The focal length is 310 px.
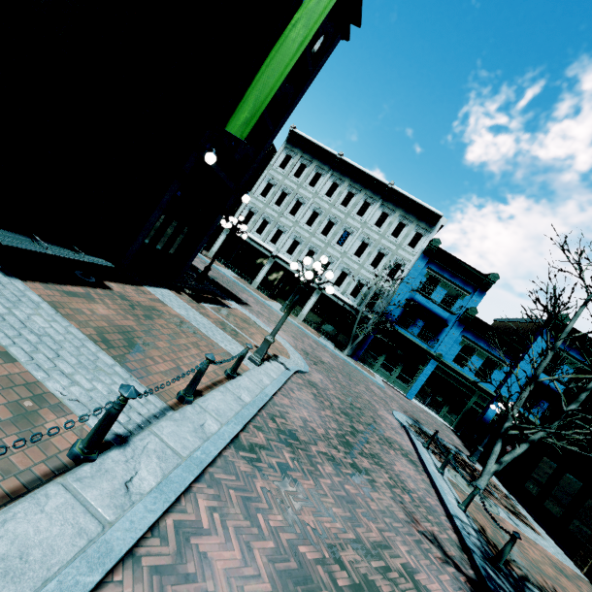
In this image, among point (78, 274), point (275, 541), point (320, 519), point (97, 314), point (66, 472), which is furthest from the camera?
point (78, 274)

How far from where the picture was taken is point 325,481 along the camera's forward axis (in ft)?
19.2

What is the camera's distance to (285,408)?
25.8ft

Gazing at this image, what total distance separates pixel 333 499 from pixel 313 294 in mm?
21188

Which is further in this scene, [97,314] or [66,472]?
[97,314]

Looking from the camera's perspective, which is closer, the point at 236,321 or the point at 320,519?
the point at 320,519

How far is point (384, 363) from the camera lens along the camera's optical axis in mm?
24896

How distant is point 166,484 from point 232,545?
39.0 inches

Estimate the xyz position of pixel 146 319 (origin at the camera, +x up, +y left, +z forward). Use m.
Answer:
(-0.54, 3.43, 7.11)

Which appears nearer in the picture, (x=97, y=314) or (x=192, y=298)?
(x=97, y=314)

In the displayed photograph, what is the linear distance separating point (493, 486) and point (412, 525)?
35.4 feet

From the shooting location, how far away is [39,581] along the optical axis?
6.99 ft

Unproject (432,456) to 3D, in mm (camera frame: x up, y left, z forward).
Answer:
(-6153, -5234, 12043)

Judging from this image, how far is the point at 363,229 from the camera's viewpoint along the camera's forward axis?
26007 mm

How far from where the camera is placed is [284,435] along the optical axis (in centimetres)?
653

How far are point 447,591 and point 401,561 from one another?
948 mm

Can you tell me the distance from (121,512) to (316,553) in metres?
2.64

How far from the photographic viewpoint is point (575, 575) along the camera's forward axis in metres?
9.84

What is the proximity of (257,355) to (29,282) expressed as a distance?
211 inches

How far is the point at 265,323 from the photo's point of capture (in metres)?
16.3

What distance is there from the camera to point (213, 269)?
75.6ft

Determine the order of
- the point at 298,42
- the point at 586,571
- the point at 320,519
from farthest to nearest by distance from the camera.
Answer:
the point at 586,571 > the point at 298,42 > the point at 320,519

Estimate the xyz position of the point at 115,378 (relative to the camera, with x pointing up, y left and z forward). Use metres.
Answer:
(-1.20, 2.63, 4.52)
